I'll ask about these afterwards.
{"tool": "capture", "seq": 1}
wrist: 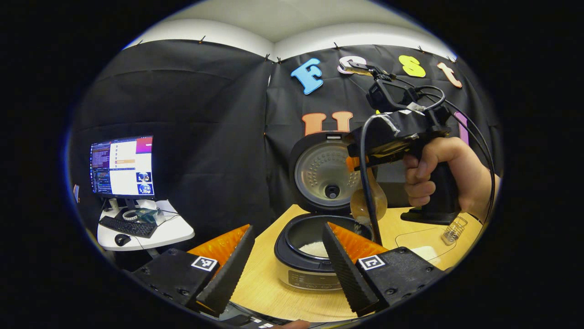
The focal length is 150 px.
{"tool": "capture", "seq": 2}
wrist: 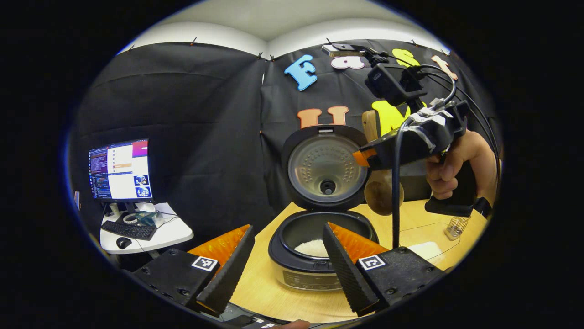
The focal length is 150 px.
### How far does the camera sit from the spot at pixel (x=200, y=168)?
692 millimeters

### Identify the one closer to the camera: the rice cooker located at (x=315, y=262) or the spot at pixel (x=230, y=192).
the rice cooker located at (x=315, y=262)

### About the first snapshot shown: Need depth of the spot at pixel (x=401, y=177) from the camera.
581 millimeters

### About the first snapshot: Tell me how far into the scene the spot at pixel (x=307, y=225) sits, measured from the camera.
326 millimeters

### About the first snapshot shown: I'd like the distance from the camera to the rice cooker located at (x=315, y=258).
182 millimeters

